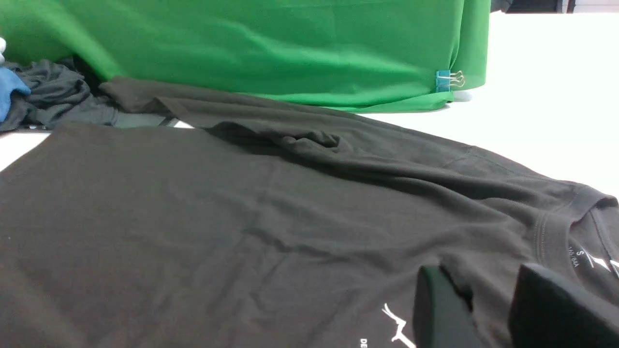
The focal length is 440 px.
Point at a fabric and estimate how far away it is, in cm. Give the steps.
Position in the image: (345, 54)
Opposite edges: (9, 56), (486, 56)
Apparent size = 486 − 9 = 477 px
Physical size ≈ 76.4 cm
Depth = focal length × physical size ÷ apparent size = 440 × 76.4 ÷ 477 = 70.5 cm
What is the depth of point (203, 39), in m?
0.68
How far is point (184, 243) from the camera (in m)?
0.42
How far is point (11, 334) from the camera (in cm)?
32.5
